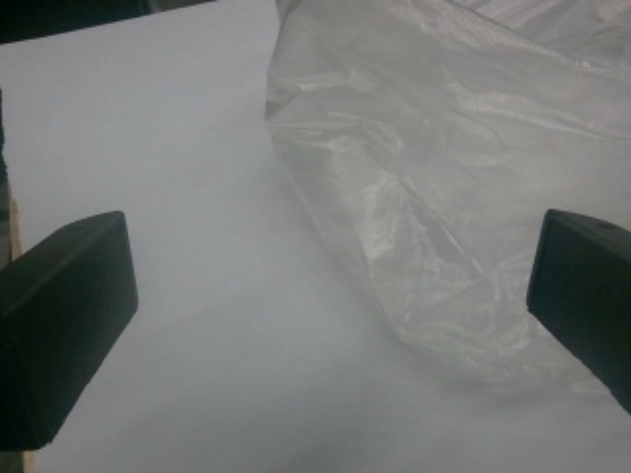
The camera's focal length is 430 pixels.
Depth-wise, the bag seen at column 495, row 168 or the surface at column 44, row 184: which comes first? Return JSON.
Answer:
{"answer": "bag seen at column 495, row 168"}
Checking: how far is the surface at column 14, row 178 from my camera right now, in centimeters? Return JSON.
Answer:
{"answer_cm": 22.9}
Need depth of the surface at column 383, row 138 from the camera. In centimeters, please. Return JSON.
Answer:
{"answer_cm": 17.2}
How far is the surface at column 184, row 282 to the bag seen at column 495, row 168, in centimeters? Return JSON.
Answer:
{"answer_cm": 13.2}
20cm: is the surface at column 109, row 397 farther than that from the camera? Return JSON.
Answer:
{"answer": false}
